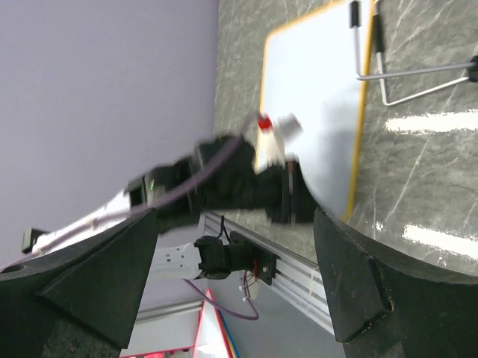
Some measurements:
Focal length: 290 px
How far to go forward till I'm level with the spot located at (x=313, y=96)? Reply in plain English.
36.3 centimeters or so.
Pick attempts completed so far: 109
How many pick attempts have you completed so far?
109 pick attempts
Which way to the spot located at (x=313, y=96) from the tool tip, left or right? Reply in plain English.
Right, as far as I can tell.
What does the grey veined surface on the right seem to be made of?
It looks like marble or a marble-patterned material.
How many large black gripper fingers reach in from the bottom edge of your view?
Two
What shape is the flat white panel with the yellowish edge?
Rectangular
